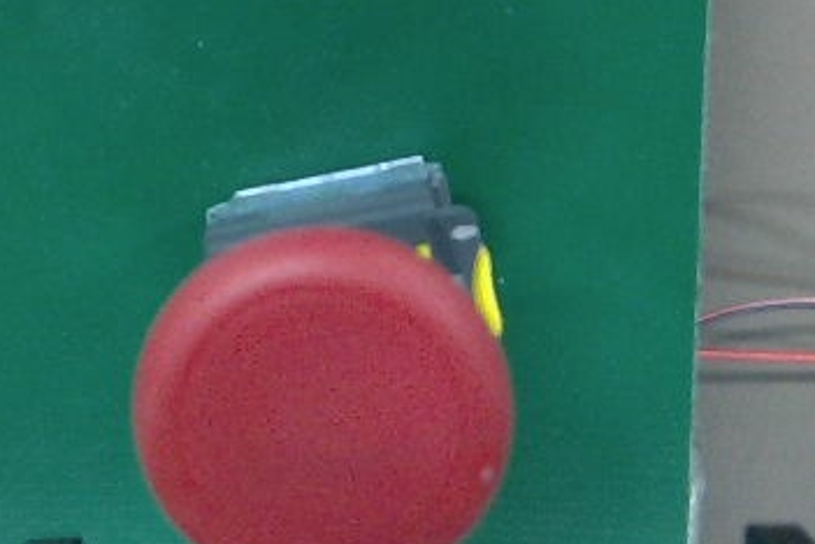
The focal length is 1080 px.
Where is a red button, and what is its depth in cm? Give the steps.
Position in the image: (326, 403)
Opposite edges: (135, 412), (511, 412)
Apparent span = 511 − 135 = 376 px
Physical span ≈ 5.0 cm
Depth = focal length × physical span ÷ apparent span = 1080 × 5.0 ÷ 376 = 14.4 cm
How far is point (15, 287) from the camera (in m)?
0.180
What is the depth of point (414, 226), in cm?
16.6
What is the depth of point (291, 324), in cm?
13.8
